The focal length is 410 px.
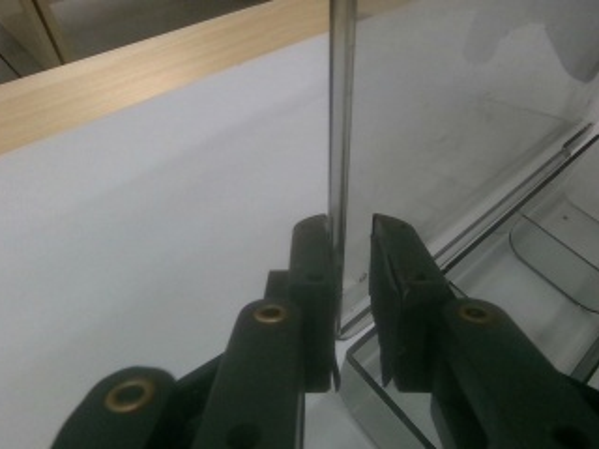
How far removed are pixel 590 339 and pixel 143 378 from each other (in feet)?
0.66

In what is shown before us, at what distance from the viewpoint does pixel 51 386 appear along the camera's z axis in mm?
161

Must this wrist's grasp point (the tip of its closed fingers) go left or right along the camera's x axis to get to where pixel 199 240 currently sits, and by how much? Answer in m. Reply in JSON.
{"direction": "left", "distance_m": 0.063}

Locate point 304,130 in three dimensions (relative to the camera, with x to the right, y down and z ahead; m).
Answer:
(0.003, -0.060, 0.260)

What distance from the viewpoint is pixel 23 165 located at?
0.745ft

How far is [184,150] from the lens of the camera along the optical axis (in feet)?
0.79

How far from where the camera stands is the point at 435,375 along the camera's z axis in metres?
0.07

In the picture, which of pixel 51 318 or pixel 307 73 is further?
pixel 307 73

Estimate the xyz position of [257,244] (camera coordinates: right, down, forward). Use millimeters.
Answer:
(-21, 10, 206)

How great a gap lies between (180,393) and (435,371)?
0.145 feet

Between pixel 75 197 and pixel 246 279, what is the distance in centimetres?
10.4

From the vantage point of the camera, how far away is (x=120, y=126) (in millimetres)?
251

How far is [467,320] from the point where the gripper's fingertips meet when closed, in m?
0.05

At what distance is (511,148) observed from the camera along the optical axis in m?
0.17

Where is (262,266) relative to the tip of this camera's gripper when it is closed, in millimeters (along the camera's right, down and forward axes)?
(-30, 13, 85)

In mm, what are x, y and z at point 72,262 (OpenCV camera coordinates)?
(-107, 18, 194)

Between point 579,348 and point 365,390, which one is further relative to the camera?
point 579,348

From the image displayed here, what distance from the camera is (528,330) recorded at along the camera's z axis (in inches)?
7.22

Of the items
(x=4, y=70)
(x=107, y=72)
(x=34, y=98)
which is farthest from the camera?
(x=4, y=70)

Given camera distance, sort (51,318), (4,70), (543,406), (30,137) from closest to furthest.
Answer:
(543,406), (51,318), (30,137), (4,70)

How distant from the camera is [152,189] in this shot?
22.3 centimetres

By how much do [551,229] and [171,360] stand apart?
20.6 centimetres

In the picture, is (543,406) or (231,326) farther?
(231,326)

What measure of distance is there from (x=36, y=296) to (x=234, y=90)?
0.17 m

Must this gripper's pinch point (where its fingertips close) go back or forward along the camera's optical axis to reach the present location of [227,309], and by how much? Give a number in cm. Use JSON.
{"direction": "forward", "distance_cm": 7.1}

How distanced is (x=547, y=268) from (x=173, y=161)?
0.21 metres

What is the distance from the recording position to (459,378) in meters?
0.06
